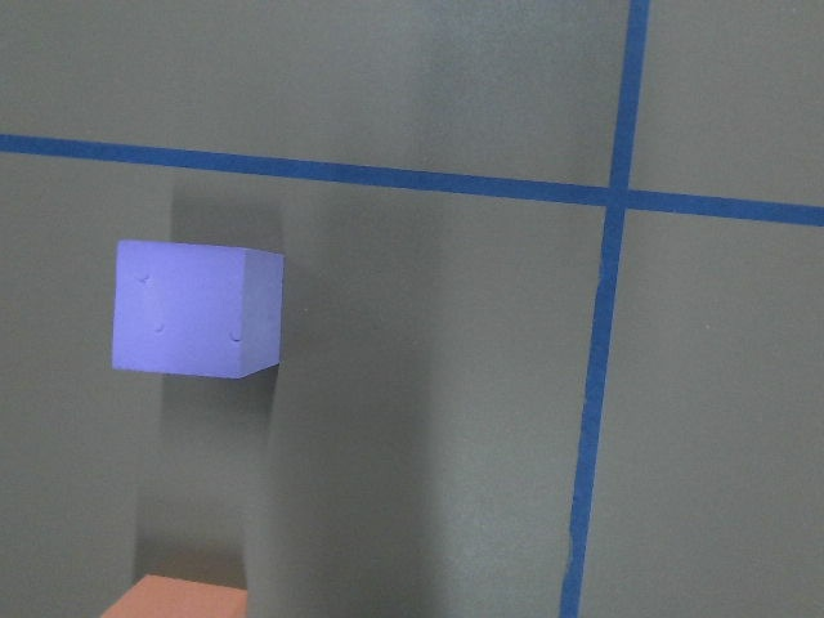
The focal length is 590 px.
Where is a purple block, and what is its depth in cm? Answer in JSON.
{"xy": [197, 310], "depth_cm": 26.8}
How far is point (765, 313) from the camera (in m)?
0.302
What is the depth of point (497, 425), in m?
0.319
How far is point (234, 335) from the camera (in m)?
0.268
